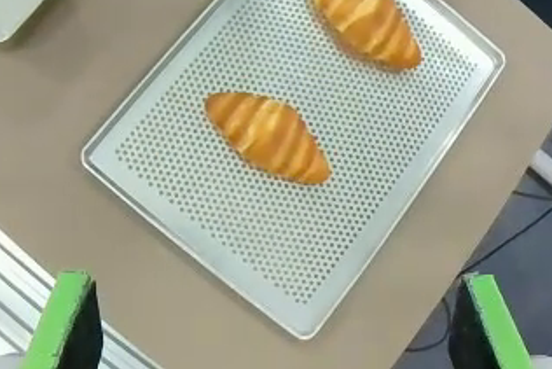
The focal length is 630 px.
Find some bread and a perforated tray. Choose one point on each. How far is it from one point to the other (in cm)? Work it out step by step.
Bread: pixel (264, 128), depth: about 62.6 cm
Perforated tray: pixel (290, 245), depth: about 65.4 cm
Offset across the image: about 12.7 cm
Depth offset = 65.4 - 62.6 = 2.8 cm
Total distance = sqrt(offset across the image^2 + depth offset^2) = sqrt(12.7^2 + 2.8^2) = 13.0 cm
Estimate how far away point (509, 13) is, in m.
0.755
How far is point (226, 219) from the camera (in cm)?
64.9
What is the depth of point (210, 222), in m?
0.646
